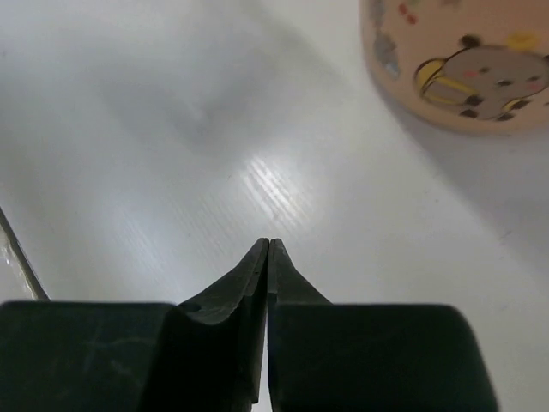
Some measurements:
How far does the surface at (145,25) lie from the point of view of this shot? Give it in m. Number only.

0.352

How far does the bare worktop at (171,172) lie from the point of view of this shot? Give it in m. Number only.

0.310

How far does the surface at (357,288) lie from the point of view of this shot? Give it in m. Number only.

0.267

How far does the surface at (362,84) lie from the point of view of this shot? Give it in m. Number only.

0.306

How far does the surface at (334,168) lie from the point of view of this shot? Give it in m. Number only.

0.291

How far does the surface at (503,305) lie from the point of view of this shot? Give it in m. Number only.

0.250

